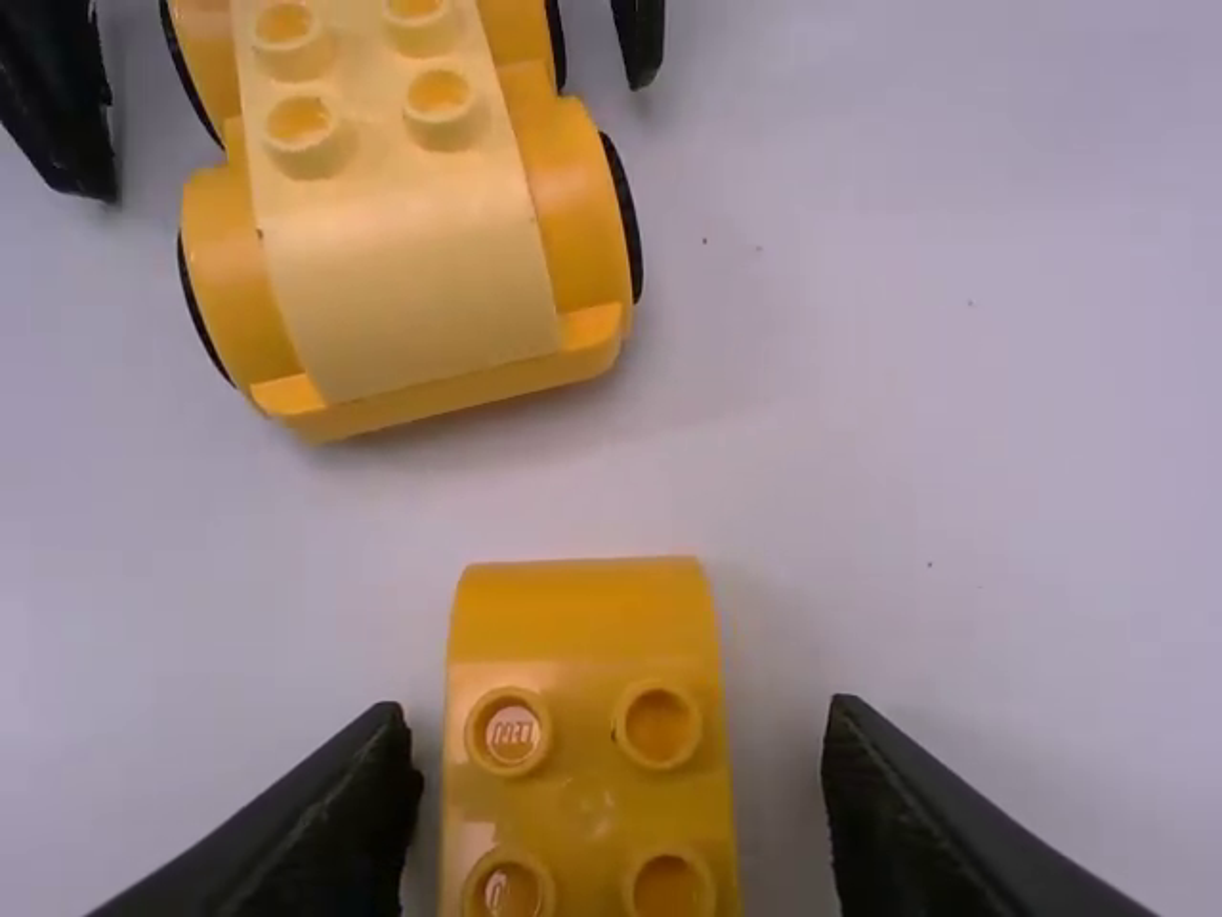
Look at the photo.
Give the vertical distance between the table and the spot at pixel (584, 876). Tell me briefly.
Its height is 22 mm.
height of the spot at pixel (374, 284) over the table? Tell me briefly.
Its height is 34 mm.
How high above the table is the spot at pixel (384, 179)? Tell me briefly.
It's 38 mm up.
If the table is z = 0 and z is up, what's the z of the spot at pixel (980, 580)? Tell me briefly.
Its height is 0 mm.
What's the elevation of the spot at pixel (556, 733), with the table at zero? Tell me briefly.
Its height is 23 mm.
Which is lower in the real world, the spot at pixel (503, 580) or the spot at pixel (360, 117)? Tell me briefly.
The spot at pixel (503, 580) is lower.
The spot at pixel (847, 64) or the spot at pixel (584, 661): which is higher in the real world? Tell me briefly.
The spot at pixel (584, 661) is higher.
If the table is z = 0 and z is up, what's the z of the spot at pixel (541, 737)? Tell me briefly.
It's 25 mm up.
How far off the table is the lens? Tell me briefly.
The camera is at 108 mm.
